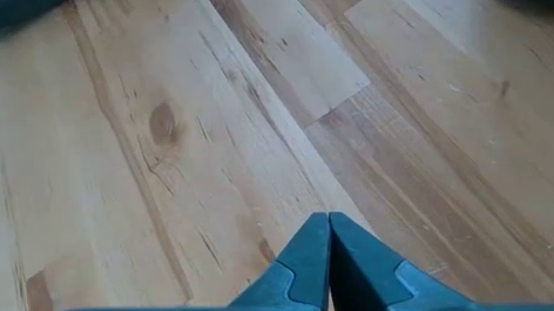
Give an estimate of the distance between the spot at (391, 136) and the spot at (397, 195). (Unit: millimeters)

approx 29 mm

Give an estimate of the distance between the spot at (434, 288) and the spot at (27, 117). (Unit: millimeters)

approx 294 mm

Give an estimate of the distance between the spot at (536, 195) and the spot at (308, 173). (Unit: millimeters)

approx 99 mm

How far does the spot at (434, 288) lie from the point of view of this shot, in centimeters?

6.3 cm, roughly.

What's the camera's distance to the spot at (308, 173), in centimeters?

Somewhere near 18.8 cm.

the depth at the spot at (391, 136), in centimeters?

Maybe 18.1 cm.

